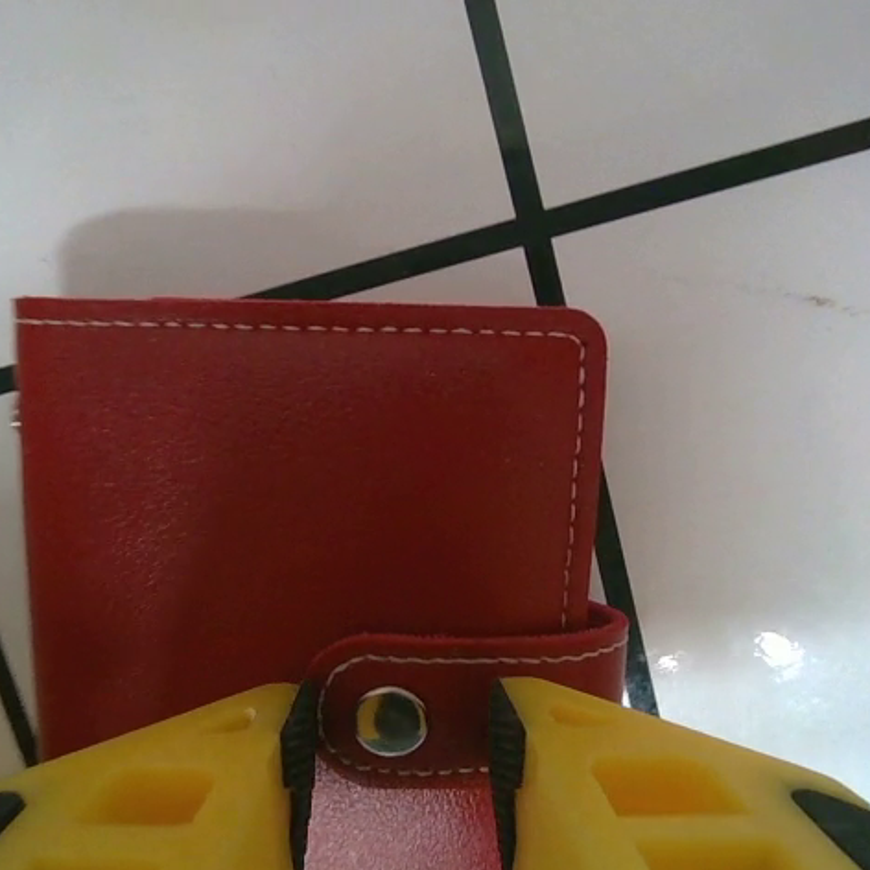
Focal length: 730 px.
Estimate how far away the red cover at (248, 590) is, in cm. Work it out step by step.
True size ≈ 7.3 cm
Endpoints: (32, 590), (587, 590)
Size in the image = 587 - 32 = 555 px
Depth = focal length · true size / size in the image = 730 · 7.3 / 555 = 9.6 cm
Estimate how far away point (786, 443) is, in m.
0.10
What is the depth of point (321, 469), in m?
0.09
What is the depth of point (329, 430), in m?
0.09
